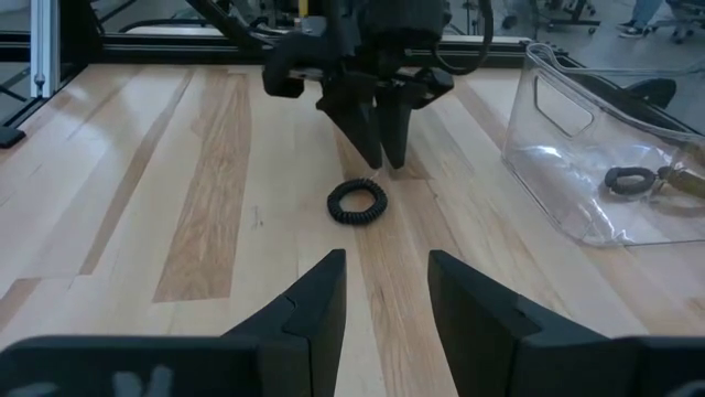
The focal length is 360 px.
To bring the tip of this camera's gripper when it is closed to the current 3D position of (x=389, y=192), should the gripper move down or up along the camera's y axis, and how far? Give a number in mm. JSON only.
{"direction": "up", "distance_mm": 27}

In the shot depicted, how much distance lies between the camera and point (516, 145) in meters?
0.348

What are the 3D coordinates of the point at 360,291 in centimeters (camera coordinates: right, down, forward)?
(0.3, 5.8, 23.4)

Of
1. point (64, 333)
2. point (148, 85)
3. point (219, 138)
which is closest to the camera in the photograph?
point (64, 333)

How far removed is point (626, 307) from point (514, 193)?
123 millimetres

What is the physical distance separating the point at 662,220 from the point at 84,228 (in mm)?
467

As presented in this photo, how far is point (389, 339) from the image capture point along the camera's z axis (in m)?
0.210

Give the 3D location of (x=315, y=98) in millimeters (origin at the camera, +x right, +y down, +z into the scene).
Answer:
(-50, -129, 449)

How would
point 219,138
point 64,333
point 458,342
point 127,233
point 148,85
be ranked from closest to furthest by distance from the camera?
1. point 458,342
2. point 64,333
3. point 127,233
4. point 219,138
5. point 148,85

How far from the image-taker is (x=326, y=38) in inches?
11.26

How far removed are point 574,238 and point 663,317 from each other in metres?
0.075

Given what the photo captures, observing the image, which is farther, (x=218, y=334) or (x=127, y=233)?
(x=127, y=233)

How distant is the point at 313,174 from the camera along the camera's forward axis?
32.8cm

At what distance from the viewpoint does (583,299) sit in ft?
0.789

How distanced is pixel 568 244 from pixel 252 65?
0.461m

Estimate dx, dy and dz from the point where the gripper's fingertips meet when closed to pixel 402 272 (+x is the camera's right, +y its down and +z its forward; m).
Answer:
(0.022, 0.030, 0.138)

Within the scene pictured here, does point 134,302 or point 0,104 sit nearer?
point 134,302

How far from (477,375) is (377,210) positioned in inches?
8.43

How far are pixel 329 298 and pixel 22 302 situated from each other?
0.239 metres

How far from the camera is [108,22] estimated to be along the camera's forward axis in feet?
1.707

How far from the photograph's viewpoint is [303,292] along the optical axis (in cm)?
7.6

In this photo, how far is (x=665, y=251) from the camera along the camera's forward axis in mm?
280

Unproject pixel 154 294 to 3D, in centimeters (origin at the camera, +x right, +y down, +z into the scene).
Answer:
(-12.5, 5.7, 22.1)

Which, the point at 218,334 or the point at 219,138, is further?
the point at 219,138

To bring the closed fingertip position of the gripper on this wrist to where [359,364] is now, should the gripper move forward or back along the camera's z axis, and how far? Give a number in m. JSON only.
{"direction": "forward", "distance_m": 0.088}

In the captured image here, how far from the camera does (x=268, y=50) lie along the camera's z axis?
519 mm

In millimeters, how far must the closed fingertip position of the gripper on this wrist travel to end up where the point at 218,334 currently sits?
142
